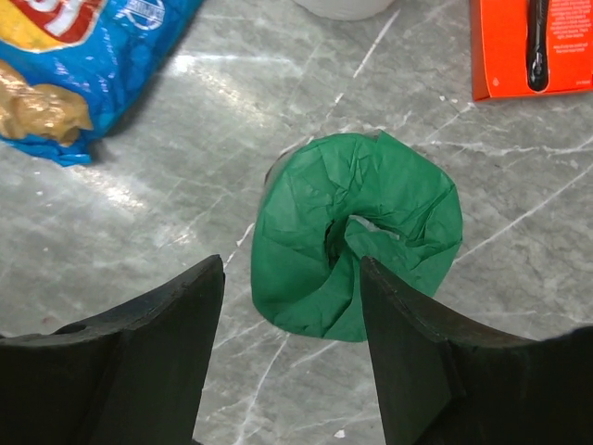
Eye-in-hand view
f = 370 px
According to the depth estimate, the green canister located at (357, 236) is 18.8 cm from the camera.
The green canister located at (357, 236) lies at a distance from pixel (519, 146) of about 20.5 cm.
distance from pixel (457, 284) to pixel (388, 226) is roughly 16.6 cm
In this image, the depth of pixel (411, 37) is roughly 28.4 cm.
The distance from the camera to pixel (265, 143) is 28.7 cm.
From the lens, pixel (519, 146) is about 30.3 cm away.
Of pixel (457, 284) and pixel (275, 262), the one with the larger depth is pixel (457, 284).
